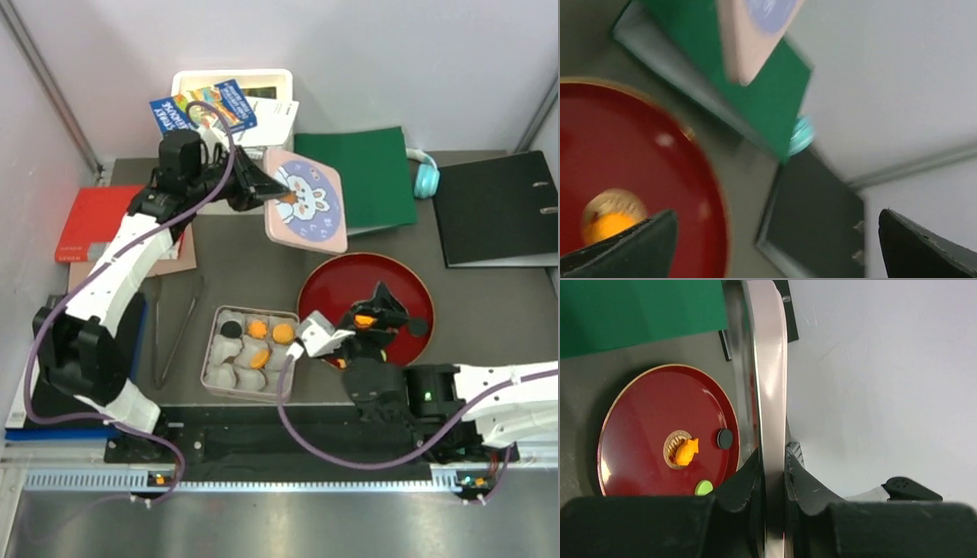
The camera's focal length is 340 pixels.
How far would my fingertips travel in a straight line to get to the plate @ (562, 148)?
The fingertips are 27.7 centimeters from the plate @ (562, 148).

